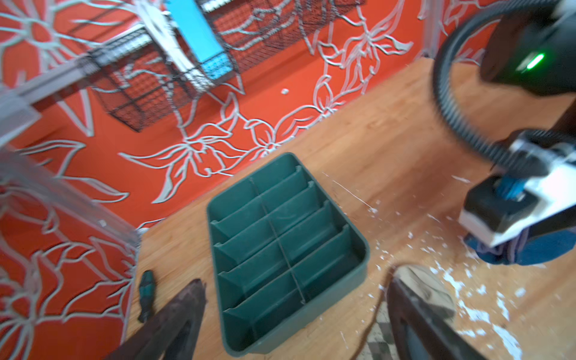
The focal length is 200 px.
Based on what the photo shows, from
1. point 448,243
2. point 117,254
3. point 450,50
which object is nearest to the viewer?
point 450,50

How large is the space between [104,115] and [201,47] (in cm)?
29.6

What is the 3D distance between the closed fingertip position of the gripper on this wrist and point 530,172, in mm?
169

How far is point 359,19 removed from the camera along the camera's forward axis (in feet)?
2.010

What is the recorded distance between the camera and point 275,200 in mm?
474

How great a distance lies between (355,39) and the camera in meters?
0.638

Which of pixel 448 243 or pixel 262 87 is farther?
pixel 262 87

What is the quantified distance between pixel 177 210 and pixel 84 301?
27.7cm

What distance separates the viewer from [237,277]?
0.382m

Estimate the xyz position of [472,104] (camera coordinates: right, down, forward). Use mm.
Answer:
(450, -161, 505)

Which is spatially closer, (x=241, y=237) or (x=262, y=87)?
(x=241, y=237)

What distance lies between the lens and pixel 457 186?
38.5 cm

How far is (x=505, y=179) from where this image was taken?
15.2 cm

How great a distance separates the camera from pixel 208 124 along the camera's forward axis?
576 mm

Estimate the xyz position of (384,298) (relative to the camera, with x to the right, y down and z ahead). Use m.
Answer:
(0.142, 0.181, 0.312)

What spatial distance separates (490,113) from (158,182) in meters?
0.882

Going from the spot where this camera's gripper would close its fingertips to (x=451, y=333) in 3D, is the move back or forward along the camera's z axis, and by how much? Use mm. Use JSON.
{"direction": "back", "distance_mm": 31}

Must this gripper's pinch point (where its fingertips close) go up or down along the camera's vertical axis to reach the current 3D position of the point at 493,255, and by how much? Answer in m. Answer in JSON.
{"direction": "down", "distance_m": 0.041}

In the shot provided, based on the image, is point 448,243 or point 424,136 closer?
point 448,243

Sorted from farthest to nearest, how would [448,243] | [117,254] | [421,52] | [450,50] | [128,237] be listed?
[421,52], [128,237], [117,254], [448,243], [450,50]

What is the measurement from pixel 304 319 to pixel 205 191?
0.502m

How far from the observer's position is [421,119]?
1.751ft

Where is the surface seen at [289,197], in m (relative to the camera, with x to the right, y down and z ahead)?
(-0.008, 0.054, 0.479)

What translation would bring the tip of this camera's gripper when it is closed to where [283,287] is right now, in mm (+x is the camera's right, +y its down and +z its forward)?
(-15, 129, 247)

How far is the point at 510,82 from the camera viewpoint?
0.515 feet

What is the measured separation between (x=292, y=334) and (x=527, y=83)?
1.286ft

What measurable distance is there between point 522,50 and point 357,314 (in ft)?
1.110
